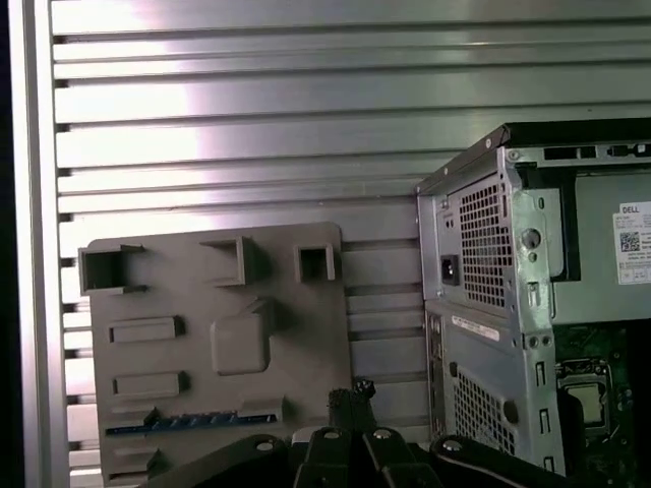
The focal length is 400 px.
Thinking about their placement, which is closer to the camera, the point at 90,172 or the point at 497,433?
the point at 497,433

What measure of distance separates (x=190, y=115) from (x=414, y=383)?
0.311m

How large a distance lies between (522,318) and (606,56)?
1.083 feet

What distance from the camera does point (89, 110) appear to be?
1.164 ft

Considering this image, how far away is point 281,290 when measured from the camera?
0.348 metres

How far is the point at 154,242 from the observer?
1.134 feet

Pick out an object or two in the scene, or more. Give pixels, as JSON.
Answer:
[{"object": "grey fixture plate", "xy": [255, 306]}]

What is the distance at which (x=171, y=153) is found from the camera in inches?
13.99

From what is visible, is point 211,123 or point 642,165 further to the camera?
point 211,123

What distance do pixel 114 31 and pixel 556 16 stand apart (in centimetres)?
40.7

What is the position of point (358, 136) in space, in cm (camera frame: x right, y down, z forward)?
(3.1, -10.1, 36.2)

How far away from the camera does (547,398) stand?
0.189 metres

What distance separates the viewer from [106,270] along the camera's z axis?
332mm

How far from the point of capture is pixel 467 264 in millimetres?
288

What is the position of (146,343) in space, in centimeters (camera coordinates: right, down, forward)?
(-15.1, 8.0, 34.2)

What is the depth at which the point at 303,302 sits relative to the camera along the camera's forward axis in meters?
0.349

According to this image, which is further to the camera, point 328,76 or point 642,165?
point 328,76

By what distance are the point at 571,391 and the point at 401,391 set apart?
0.144m
